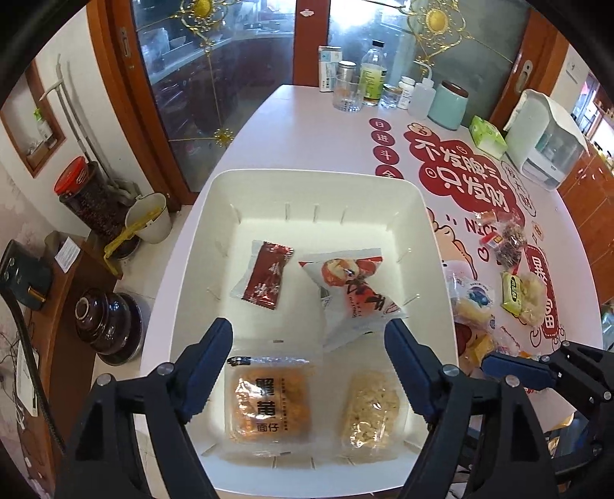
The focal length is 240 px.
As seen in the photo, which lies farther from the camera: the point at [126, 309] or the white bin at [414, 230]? The point at [126, 309].
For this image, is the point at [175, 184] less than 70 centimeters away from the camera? No.
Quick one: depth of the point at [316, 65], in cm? 51.2 centimeters.
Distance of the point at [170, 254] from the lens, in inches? 43.6 inches.
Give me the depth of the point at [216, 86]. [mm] 646 millimeters.
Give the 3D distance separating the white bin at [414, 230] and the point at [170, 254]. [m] 1.197 meters.
